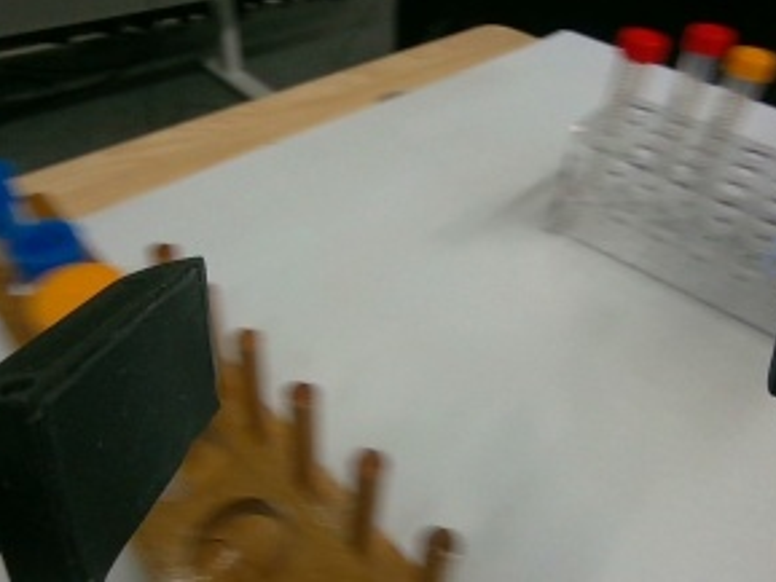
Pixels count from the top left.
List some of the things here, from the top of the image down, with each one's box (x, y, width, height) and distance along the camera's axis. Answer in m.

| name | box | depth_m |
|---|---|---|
| test tube with red cap | [669, 21, 69, 105] | 0.313 |
| test tube with red cap | [585, 27, 86, 110] | 0.291 |

